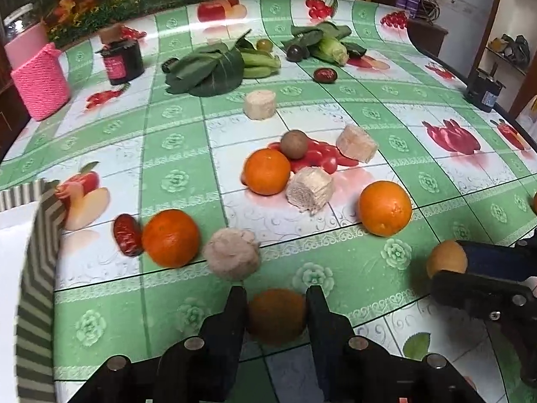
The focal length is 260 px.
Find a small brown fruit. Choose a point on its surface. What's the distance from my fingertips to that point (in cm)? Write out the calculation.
Where the fingertips would meet: pixel (275, 294), depth ≈ 13.1 cm
Small brown fruit: pixel (293, 144), depth ≈ 17.9 cm
Forward = object depth − fingertip depth = 17.9 − 13.1 = 4.8 cm
Right of the fingertips ≈ 1.3 cm
Down from the fingertips ≈ -9.2 cm
Distance = √(forward² + right² + down²) = √(4.8² + 1.3² + (-9.2)²) = 10.5 cm
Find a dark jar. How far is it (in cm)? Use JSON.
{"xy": [122, 61], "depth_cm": 25.8}
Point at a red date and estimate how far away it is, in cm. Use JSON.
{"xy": [127, 235], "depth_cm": 13.7}
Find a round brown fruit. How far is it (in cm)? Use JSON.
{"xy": [276, 316], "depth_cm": 10.1}
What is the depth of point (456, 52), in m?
1.050
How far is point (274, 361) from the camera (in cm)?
11.6
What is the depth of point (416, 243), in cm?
15.7
